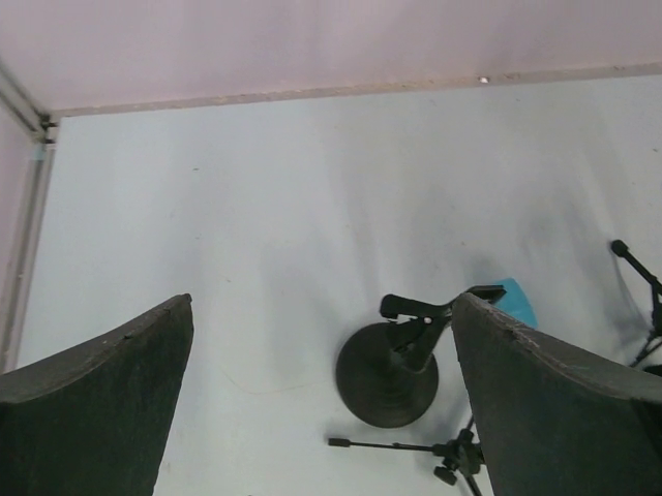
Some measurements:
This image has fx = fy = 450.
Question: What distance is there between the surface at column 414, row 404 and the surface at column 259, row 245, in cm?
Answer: 25.5

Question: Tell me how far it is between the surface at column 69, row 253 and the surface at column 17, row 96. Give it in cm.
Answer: 24.2

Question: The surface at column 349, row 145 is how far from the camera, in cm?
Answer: 61.0

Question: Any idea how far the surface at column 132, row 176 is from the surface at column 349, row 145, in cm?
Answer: 29.2

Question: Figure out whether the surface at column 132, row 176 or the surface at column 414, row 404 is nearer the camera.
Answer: surface at column 414, row 404

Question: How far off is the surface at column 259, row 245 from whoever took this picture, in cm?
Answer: 54.5

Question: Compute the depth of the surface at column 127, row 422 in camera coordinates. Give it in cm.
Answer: 9.9

